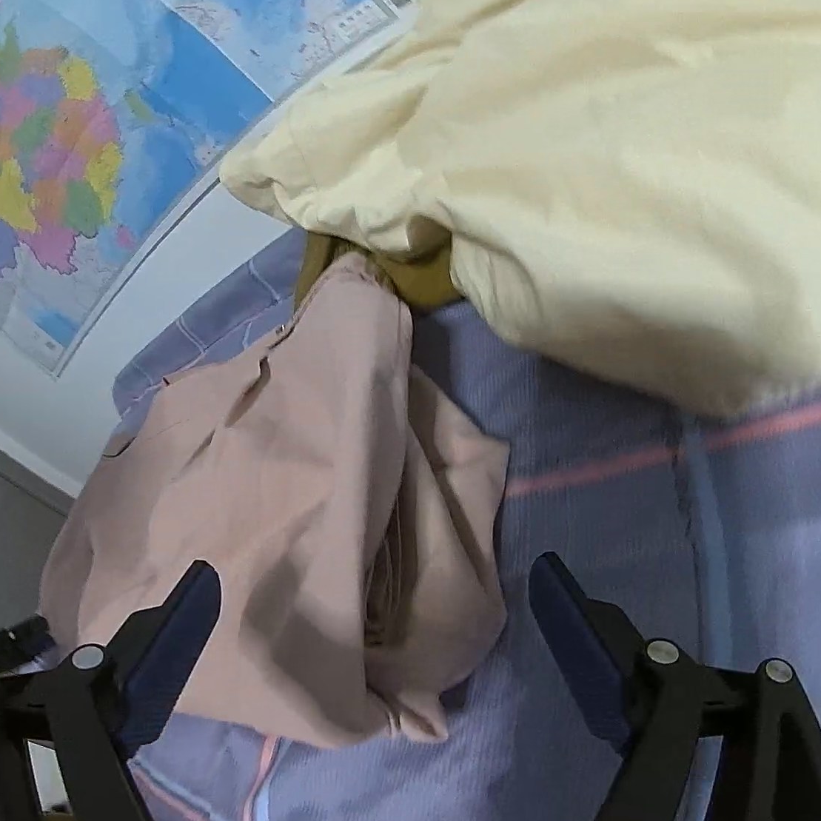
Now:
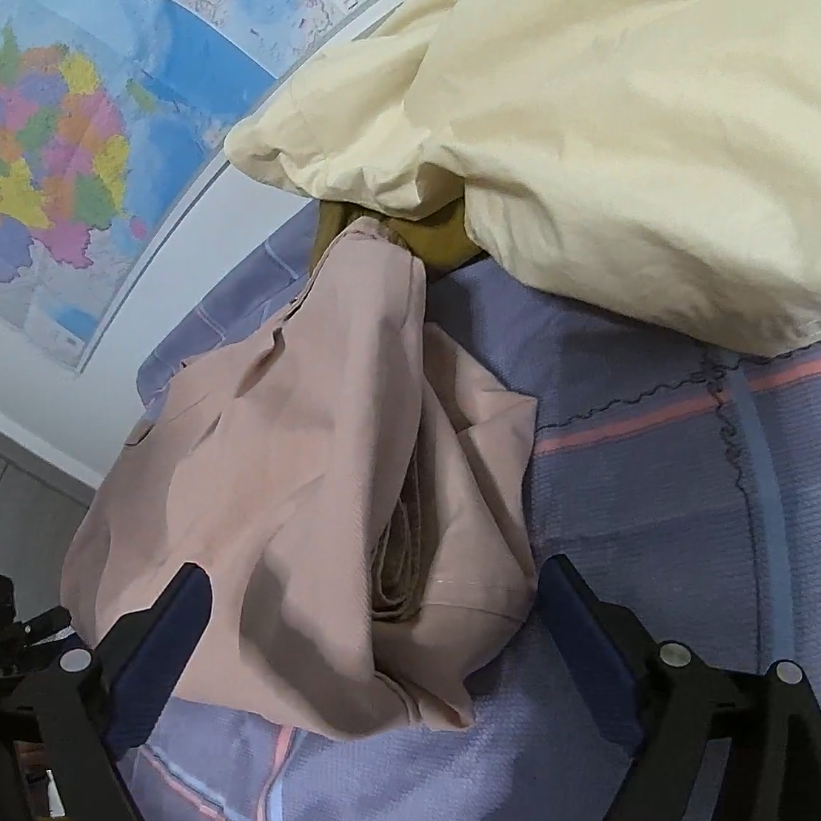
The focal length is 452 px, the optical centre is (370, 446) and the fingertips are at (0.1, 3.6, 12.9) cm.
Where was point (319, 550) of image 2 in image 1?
[313, 578]
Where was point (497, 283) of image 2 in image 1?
[475, 328]
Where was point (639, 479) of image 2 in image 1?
[597, 523]
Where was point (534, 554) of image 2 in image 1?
[503, 588]
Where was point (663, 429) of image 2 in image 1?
[623, 479]
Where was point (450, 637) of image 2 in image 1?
[428, 658]
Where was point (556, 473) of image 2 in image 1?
[524, 514]
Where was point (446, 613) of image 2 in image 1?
[425, 637]
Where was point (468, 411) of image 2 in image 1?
[446, 453]
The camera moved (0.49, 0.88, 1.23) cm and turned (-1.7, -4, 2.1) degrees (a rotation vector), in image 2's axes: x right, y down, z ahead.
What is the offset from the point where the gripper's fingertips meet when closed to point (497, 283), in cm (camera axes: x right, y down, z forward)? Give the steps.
Match in image 1: (475, 328)
Lens distortion: too large to triangulate
Estimated depth: about 20.1 cm
Right of the camera: about 6.1 cm
Down from the camera: about -7.8 cm
From the fingertips = (right, down, depth) - fingertips = (6.1, -7.8, 20.1) - (0.1, 3.6, 12.9) = (6.0, -11.4, 7.2) cm
Between the fingers? no
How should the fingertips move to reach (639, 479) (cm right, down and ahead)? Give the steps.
Match in image 1: (597, 523)
Lens distortion: too large to triangulate
Estimated depth: about 11.9 cm
Right of the camera: about 8.1 cm
Down from the camera: about 1.0 cm
From the fingertips = (right, down, depth) - fingertips = (8.1, 1.0, 11.9) - (0.1, 3.6, 12.9) = (8.0, -2.6, -1.0) cm
Between the fingers? no
